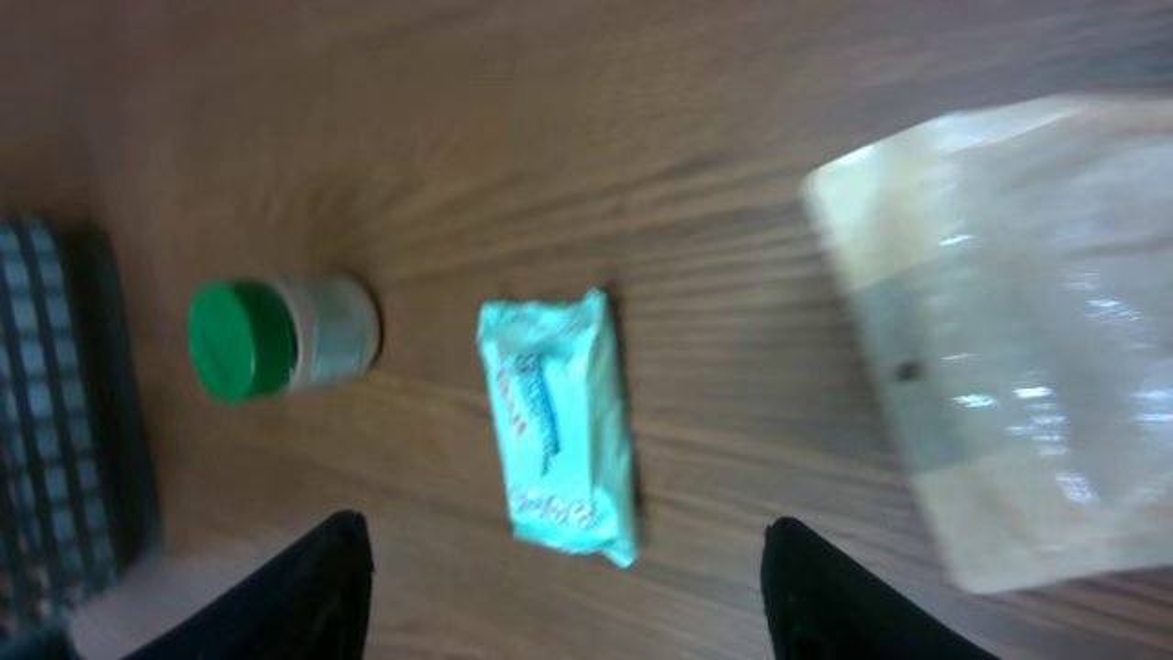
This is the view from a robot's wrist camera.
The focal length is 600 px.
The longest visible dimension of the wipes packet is 12.3 cm.
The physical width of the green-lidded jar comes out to 5.9 cm.
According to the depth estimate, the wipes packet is 27.7 cm from the camera.
